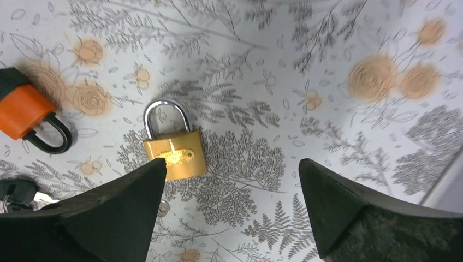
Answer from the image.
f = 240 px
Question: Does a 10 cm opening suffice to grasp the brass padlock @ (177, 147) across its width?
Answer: Yes.

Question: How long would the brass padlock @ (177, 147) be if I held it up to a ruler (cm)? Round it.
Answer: 7 cm.

